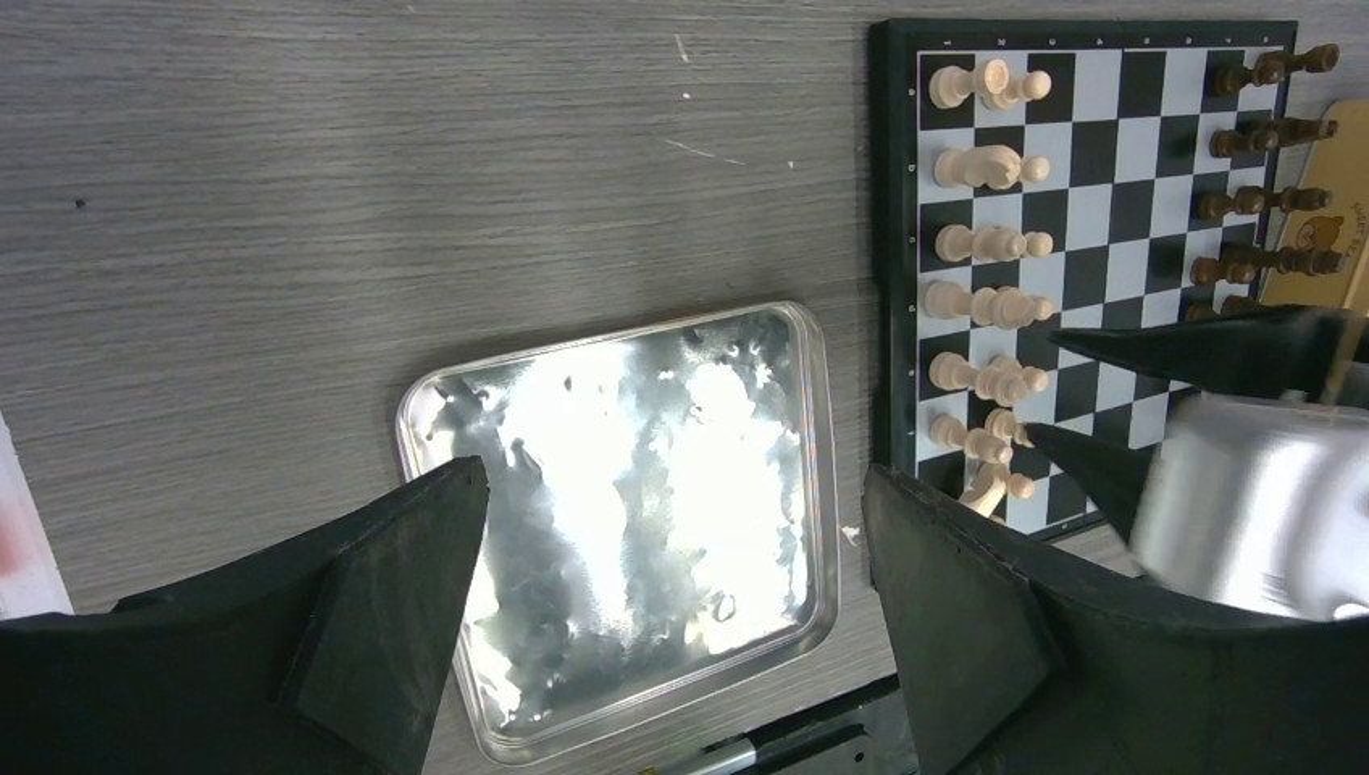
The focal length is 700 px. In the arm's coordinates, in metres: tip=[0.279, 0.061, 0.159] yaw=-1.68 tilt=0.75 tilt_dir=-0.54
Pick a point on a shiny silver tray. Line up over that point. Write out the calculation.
Shiny silver tray: pixel (648, 431)
Where the gripper would land: (542, 367)
Error right in the picture ≈ 0.046 m
Error up in the picture ≈ -0.031 m
Picture right, in the arm's axes = (cos(yaw), sin(yaw)) = (cos(-1.68), sin(-1.68)) = (-0.109, -0.994)
Picture up, in the arm's axes = (-sin(yaw), cos(yaw)) = (0.994, -0.109)
Move = error right * picture right + error up * picture up = 0.046 * (-0.109, -0.994) + (-0.031) * (0.994, -0.109) = (-0.036, -0.042) m
Goal = tip + move = (0.279, 0.061) + (-0.036, -0.042) = (0.243, 0.019) m
Length of the move = sqrt((-0.036)^2 + (-0.042)^2) = 0.055 m
Lined up already (within 0.02 m)? 0.055 >= 0.02, so no
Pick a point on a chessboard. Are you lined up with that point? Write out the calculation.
Chessboard: pixel (1124, 121)
Where the gripper would land: (542, 367)
Error right in the picture ≈ 0.299 m
Error up in the picture ≈ 0.112 m
Picture right, in the arm's axes = (cos(yaw), sin(yaw)) = (cos(-1.68), sin(-1.68)) = (-0.109, -0.994)
Picture up, in the arm's axes = (-sin(yaw), cos(yaw)) = (0.994, -0.109)
Move = error right * picture right + error up * picture up = 0.299 * (-0.109, -0.994) + 0.112 * (0.994, -0.109) = (0.079, -0.309) m
Goal = tip + move = (0.279, 0.061) + (0.079, -0.309) = (0.358, -0.248) m
Length of the move = sqrt(0.079^2 + (-0.309)^2) = 0.319 m
Lined up (within 0.02 m)? 0.319 >= 0.02, so no
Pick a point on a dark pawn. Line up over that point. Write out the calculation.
Dark pawn: pixel (1219, 205)
Where the gripper would land: (542, 367)
Error right in the picture ≈ 0.380 m
Error up in the picture ≈ 0.073 m
Picture right, in the arm's axes = (cos(yaw), sin(yaw)) = (cos(-1.68), sin(-1.68)) = (-0.109, -0.994)
Picture up, in the arm's axes = (-sin(yaw), cos(yaw)) = (0.994, -0.109)
Move = error right * picture right + error up * picture up = 0.380 * (-0.109, -0.994) + 0.073 * (0.994, -0.109) = (0.031, -0.386) m
Goal = tip + move = (0.279, 0.061) + (0.031, -0.386) = (0.310, -0.325) m
Length of the move = sqrt(0.031^2 + (-0.386)^2) = 0.387 m
Lined up already (within 0.02 m)? 0.387 >= 0.02, so no
